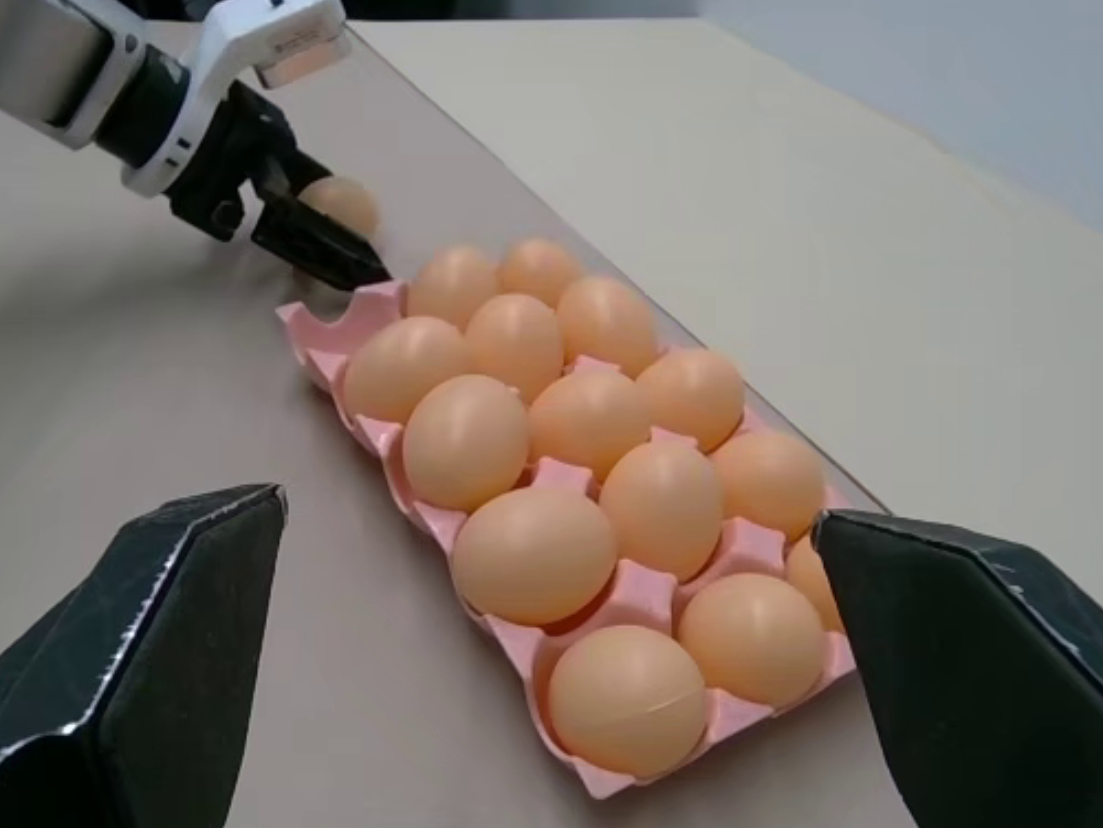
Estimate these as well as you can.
From this vantage point, how far off is the egg @ (628, 712)? I need it in cm. 21.2
Before the grasp: does the egg @ (628, 712) fit within a 2.8 cm grip aperture? No.
